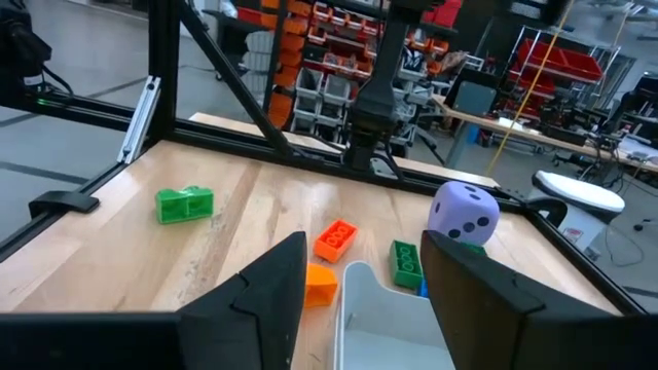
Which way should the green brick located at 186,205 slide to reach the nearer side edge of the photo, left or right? left
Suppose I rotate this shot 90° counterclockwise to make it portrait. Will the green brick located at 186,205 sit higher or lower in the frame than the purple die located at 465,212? lower
